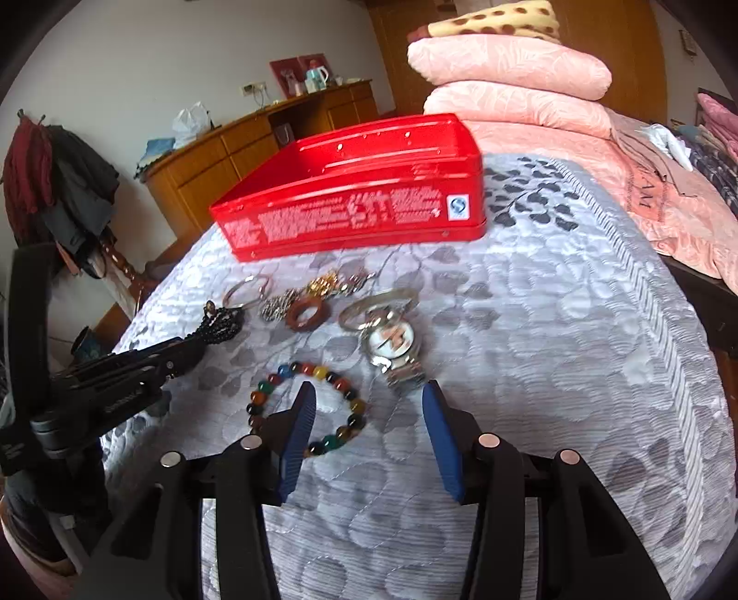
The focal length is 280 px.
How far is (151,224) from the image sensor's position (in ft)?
4.628

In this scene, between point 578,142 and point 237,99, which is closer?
point 578,142

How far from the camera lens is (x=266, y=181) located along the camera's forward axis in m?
0.317

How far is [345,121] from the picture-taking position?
2058 millimetres

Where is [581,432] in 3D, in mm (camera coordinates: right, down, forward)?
(99, 55, 96)

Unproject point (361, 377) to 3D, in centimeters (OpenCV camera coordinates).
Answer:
(-0.4, 3.4, 15.1)

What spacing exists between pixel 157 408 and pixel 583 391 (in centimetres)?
27.6

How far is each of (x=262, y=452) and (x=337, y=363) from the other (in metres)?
0.091

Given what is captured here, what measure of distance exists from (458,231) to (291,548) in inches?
9.00

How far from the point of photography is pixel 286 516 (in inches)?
4.12

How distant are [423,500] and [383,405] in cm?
5.2

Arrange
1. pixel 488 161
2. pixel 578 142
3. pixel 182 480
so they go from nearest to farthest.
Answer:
pixel 182 480
pixel 488 161
pixel 578 142

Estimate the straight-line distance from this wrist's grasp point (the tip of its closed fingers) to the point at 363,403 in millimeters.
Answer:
12

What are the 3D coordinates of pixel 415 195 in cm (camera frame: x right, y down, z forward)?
(3.3, -8.5, 19.0)

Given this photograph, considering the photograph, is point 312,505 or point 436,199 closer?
point 312,505

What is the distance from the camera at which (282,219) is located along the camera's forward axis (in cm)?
22.4

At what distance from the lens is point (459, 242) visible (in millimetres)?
212

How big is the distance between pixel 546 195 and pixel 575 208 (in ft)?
0.123

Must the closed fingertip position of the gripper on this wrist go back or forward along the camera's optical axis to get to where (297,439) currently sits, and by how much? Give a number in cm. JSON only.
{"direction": "back", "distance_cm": 4.3}

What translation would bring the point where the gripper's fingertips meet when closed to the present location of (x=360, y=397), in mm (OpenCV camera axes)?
(-5, 6, 13)

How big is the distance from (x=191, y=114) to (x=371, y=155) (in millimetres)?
1578

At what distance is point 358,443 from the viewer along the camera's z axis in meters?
0.126

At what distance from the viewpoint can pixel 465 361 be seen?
141 mm

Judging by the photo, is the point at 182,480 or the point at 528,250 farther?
the point at 528,250

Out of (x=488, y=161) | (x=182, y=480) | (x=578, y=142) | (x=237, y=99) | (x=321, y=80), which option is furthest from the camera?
(x=321, y=80)

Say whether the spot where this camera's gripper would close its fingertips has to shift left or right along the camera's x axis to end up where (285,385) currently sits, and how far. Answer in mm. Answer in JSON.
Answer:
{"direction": "left", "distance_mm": 50}

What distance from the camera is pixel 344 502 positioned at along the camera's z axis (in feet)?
0.349
